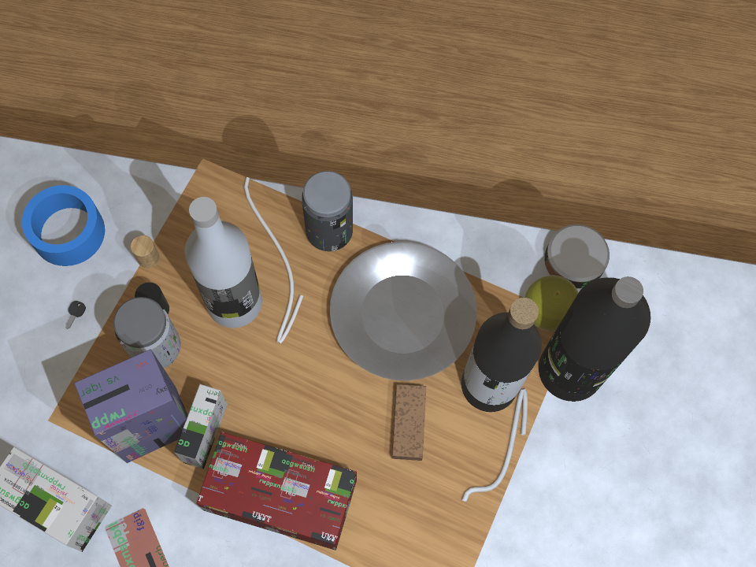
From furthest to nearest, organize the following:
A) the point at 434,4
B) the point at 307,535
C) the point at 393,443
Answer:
the point at 434,4
the point at 393,443
the point at 307,535

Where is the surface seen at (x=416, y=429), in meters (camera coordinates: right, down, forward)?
(0.049, 0.188, 1.304)

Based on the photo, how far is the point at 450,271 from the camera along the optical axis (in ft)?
4.545

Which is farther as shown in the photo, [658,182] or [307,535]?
[658,182]

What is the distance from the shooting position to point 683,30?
7.442ft

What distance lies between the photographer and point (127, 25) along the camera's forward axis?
7.364 feet

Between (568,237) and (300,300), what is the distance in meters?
0.377

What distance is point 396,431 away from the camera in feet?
4.273

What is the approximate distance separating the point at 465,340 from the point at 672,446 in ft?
0.993

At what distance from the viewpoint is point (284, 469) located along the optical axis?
124.0 centimetres

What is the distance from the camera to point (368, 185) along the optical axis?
2118 mm

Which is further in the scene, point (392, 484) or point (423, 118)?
point (423, 118)

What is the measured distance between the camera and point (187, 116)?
7.109 ft

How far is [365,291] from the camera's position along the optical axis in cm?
138.6

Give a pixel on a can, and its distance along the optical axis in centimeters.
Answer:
(577, 254), 137.9 centimeters

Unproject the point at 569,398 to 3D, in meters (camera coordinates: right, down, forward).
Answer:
(0.252, 0.151, 1.328)

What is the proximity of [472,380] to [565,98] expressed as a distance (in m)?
1.115

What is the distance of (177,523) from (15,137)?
1178 millimetres
